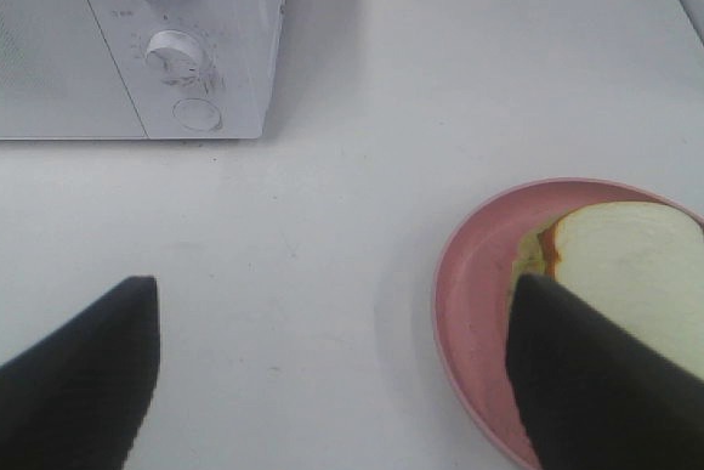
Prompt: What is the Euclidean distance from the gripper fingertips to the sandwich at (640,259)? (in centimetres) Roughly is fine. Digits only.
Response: 30

